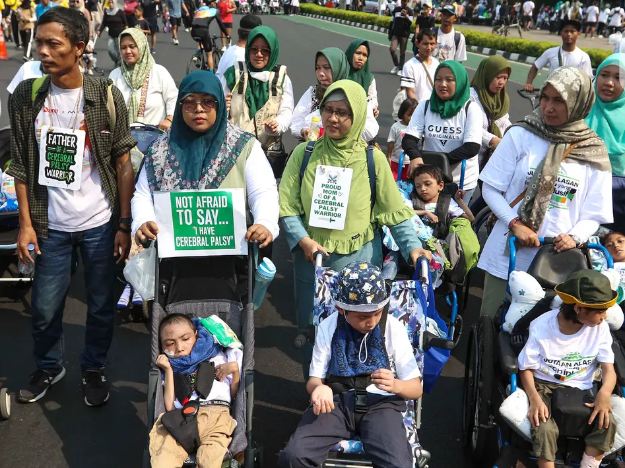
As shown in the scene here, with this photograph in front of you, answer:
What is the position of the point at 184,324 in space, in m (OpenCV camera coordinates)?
(-0.65, 0.46, 3.32)

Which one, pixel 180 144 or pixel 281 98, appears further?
pixel 281 98

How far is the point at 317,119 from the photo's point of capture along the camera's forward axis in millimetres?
5895

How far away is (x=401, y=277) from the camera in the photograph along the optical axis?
478 cm

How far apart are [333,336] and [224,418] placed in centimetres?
66

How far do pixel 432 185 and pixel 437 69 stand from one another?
47.1 inches

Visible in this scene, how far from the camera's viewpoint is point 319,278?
354 centimetres

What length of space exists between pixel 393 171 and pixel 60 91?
3.65 meters

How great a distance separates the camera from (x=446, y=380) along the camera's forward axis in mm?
4680

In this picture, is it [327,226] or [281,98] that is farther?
[281,98]

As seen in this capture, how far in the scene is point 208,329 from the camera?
3.39 m

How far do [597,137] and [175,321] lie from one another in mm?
2561

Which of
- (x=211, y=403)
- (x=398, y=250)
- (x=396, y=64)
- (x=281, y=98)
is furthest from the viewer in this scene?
(x=396, y=64)

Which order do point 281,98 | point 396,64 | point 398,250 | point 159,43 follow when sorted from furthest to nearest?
point 159,43, point 396,64, point 281,98, point 398,250

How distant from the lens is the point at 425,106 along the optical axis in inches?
230

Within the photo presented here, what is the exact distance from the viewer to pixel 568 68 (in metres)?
3.65

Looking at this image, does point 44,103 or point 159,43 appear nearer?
point 44,103

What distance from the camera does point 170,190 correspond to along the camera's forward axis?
11.2ft

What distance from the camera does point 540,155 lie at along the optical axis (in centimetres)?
376

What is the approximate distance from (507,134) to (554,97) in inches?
13.6

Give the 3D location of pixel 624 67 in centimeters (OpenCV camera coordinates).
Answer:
(214, -114, 457)

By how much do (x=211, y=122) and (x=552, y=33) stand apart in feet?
121

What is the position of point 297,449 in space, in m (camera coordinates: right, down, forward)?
(-0.07, 0.98, 2.97)
